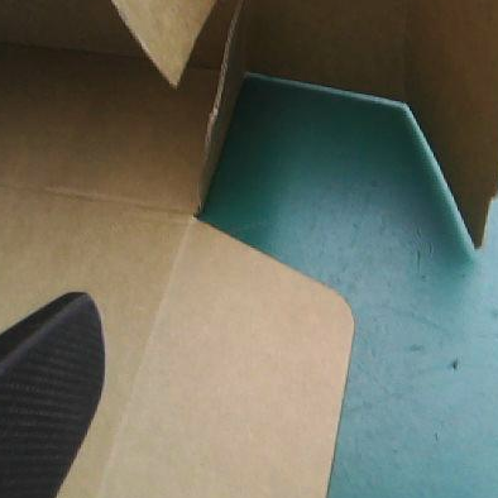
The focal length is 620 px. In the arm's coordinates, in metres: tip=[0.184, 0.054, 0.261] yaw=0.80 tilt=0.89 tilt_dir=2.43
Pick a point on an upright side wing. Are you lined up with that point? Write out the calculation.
Upright side wing: pixel (470, 38)
Spot straight below the gripper: (353, 434)
Gap right in the picture ≈ 0.044 m
Gap up in the picture ≈ 0.120 m
Picture right, in the arm's axes = (cos(yaw), sin(yaw)) = (cos(0.80), sin(0.80)) = (0.697, 0.717)
Picture up, in the arm's axes = (-sin(yaw), cos(yaw)) = (-0.717, 0.697)
Move = gap right × picture right + gap up × picture up = 0.044 × (0.697, 0.717) + 0.120 × (-0.717, 0.697) = (-0.055, 0.115) m
Goal = tip + move = (0.184, 0.054) + (-0.055, 0.115) = (0.129, 0.169) m
Distance to move = √((-0.055)² + 0.115²) = 0.127 m
Lined up (within 0.02 m)? 0.127 ≥ 0.02, so no
